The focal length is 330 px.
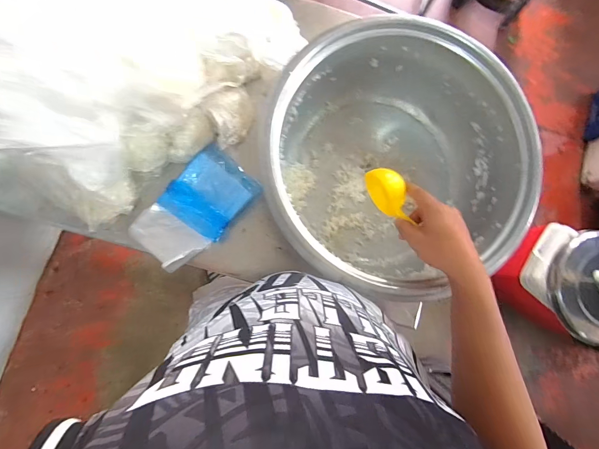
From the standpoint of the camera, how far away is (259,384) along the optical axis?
0.21m

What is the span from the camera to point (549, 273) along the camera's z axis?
111.0 centimetres

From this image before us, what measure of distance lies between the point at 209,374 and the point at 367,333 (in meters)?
0.15

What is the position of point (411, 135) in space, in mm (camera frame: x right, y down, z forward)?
(232, -184, 675)

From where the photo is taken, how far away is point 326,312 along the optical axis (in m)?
0.32

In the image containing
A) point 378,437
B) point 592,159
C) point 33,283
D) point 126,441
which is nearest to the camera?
point 126,441

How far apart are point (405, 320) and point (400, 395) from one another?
0.45 m

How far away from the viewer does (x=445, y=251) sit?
0.42m

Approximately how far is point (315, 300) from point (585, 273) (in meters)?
1.23

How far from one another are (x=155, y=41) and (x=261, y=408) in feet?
1.89

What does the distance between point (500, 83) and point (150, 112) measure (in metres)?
0.52

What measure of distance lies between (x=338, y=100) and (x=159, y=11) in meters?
0.34

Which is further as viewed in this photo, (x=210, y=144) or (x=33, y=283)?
(x=33, y=283)

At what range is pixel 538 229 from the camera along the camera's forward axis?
4.610 ft

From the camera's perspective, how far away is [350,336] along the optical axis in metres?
0.29

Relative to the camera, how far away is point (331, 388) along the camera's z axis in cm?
22.5

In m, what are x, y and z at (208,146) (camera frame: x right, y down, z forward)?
(-0.171, -0.147, 0.627)

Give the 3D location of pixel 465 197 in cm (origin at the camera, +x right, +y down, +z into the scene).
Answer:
(32.7, -5.3, 63.5)

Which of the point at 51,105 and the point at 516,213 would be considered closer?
the point at 51,105

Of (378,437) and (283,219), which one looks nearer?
(378,437)

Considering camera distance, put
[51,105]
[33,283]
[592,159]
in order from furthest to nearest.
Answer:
[592,159], [33,283], [51,105]

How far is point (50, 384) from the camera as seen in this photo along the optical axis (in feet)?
4.30

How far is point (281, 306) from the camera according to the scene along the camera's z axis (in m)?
0.31
